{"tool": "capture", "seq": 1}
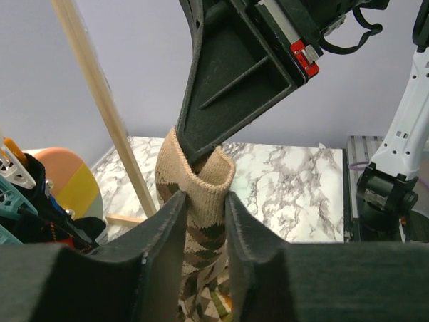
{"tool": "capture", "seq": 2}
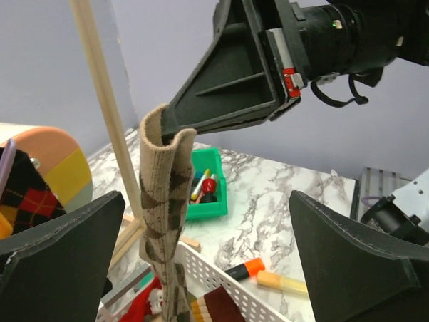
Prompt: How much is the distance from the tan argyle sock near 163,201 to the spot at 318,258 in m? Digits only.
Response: 0.094

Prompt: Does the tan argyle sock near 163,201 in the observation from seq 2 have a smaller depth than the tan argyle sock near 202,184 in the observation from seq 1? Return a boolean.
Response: False

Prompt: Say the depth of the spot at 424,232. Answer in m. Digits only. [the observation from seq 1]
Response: 0.527

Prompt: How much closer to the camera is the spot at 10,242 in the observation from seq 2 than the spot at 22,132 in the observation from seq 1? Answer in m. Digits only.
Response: 0.579

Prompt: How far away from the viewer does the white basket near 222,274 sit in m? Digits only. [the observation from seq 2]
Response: 0.413

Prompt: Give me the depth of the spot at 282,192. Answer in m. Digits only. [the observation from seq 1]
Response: 0.668

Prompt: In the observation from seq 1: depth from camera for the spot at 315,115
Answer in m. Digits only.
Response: 0.782

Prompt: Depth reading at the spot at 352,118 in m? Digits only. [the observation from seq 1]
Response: 0.757

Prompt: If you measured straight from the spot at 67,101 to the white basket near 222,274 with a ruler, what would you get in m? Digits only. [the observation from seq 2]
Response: 0.612

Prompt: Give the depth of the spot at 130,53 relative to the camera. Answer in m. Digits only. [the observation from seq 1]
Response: 0.835

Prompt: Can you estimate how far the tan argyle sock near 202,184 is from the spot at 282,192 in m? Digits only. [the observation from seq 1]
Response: 0.563

